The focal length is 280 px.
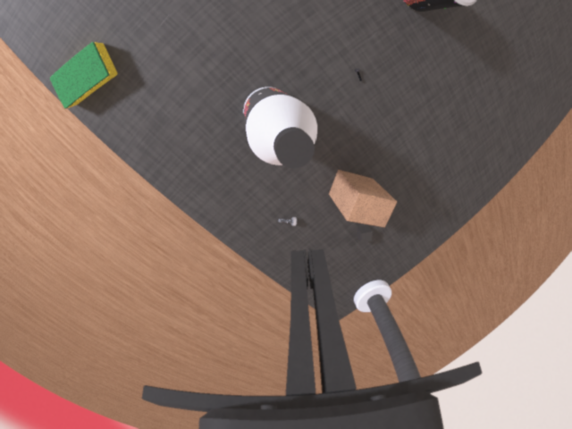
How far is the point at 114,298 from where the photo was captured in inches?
61.15

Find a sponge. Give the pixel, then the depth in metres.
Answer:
(83, 74), 0.261 metres

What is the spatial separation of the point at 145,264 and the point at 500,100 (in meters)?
1.725

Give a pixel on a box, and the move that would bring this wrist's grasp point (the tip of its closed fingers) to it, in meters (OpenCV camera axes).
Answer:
(361, 199), offset (0.093, -0.040, 0.236)

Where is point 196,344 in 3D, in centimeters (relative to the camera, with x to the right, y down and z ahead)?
(-70.0, 101.3, 190.7)

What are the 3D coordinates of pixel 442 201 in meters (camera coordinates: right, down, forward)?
(0.326, -0.027, 0.509)

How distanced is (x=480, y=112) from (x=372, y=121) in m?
0.249

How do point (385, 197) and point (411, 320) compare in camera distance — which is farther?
point (411, 320)

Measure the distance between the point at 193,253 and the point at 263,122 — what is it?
4.509 ft

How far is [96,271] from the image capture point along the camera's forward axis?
1424 mm

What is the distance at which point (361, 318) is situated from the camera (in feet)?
6.762

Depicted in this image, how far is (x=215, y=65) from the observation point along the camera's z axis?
32.5 cm

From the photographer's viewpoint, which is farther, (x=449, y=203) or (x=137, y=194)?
(x=137, y=194)

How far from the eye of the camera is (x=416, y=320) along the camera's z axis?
7.471ft

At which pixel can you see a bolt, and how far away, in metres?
[291,221], 0.458 metres

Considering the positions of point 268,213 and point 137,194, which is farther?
point 137,194

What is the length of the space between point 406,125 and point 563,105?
1.899 ft

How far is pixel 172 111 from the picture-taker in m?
0.345

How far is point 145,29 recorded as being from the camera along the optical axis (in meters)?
0.278

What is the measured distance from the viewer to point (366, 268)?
563 mm

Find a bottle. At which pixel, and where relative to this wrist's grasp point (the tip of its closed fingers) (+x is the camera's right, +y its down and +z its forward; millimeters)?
(276, 120), offset (-18, -98, 89)
